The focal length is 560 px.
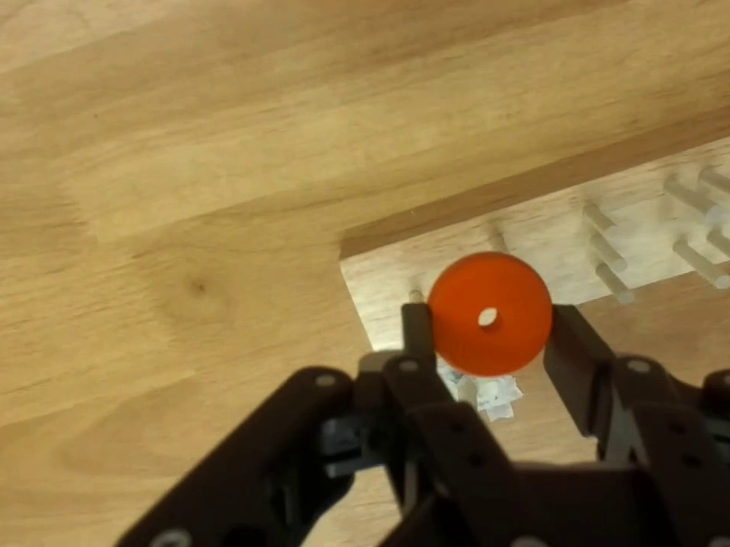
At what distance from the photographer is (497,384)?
0.898ft

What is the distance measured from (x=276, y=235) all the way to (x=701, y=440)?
19.1 centimetres

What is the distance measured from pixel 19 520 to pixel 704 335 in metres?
0.38

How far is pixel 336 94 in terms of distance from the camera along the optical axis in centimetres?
22.6

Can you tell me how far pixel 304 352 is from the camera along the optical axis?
0.27 metres

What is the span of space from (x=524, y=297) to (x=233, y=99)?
5.66 inches

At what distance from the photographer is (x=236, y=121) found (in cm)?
23.2

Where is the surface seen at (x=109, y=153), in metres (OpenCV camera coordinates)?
(-0.107, -0.050, 0.240)

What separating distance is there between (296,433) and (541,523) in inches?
1.82

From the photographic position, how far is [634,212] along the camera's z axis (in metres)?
0.23

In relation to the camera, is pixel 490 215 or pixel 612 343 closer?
pixel 490 215

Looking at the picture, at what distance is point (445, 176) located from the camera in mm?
237

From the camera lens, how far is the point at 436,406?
0.337 feet

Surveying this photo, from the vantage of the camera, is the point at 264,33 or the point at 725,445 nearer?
the point at 725,445

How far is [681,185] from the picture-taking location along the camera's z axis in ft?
0.73

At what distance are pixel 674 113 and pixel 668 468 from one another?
0.19 meters

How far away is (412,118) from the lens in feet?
0.75

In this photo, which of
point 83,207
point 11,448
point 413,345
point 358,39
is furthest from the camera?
point 11,448

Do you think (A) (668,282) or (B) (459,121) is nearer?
(B) (459,121)

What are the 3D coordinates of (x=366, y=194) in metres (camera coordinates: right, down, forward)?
(0.001, -0.034, 0.241)

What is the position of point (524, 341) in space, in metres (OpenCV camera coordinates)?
(0.046, 0.020, 0.160)

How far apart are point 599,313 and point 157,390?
22.1cm

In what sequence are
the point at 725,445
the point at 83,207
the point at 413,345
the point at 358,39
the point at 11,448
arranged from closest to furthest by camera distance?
the point at 725,445 < the point at 413,345 < the point at 358,39 < the point at 83,207 < the point at 11,448
